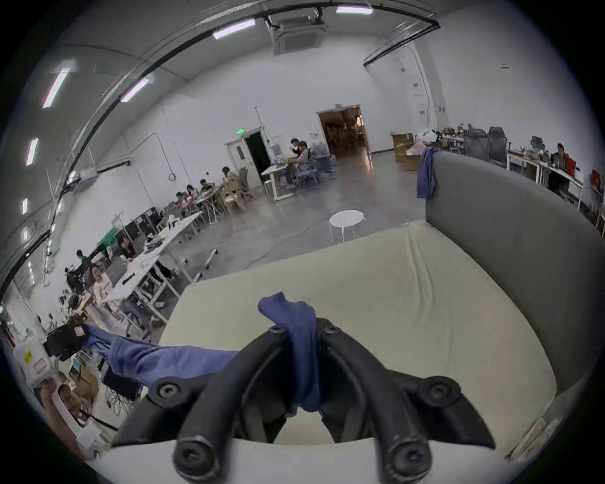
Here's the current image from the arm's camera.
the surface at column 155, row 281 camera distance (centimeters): 138
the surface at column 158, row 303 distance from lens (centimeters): 192
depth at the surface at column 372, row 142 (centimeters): 592
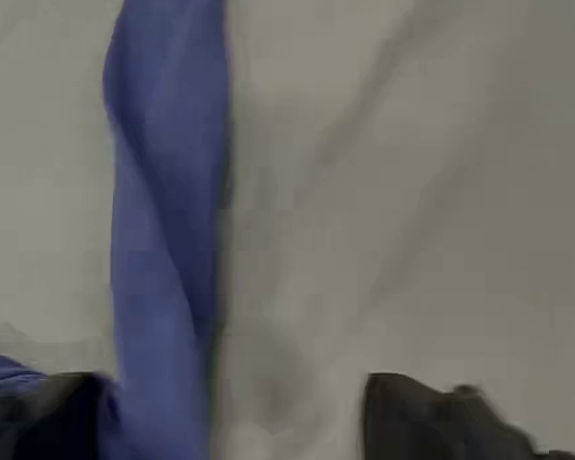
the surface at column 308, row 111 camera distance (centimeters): 17
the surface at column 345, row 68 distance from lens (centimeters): 18
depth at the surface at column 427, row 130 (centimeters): 17
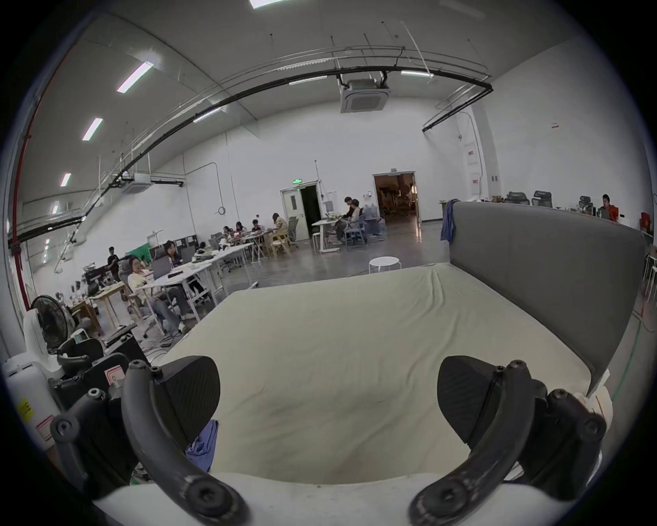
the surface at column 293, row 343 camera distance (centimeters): 87
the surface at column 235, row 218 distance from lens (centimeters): 726
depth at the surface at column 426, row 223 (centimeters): 692
